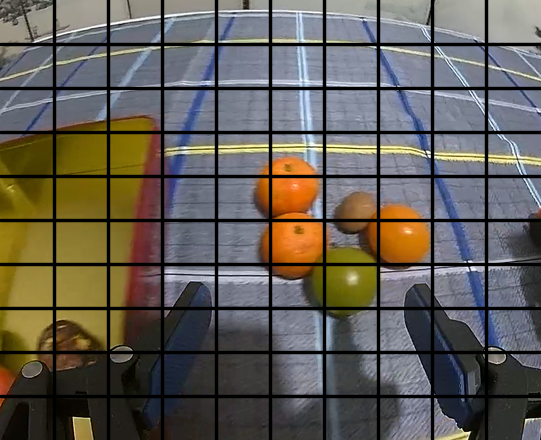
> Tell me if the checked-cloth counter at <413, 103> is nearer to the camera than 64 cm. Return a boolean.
True
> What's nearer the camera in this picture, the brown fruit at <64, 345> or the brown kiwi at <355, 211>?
The brown fruit.
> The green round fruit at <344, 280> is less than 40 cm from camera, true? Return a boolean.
True
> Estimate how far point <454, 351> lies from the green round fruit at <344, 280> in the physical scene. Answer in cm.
9 cm.
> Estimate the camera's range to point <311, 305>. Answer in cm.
18 cm.
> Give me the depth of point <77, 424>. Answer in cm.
14 cm.
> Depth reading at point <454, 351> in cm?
7 cm.
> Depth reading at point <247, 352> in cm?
17 cm.
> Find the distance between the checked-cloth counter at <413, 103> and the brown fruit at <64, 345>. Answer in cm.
35 cm.
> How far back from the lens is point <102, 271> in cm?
20 cm.
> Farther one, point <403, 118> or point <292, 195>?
Point <403, 118>.
